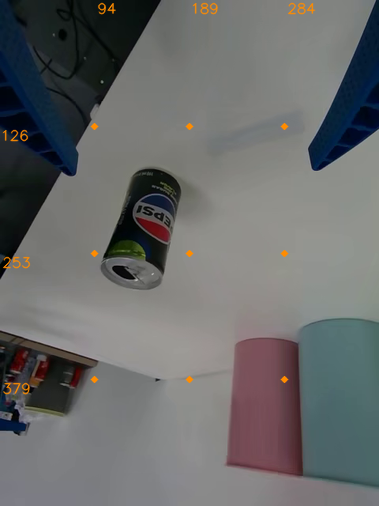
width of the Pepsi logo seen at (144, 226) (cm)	3.8
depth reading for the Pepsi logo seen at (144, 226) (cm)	25.4
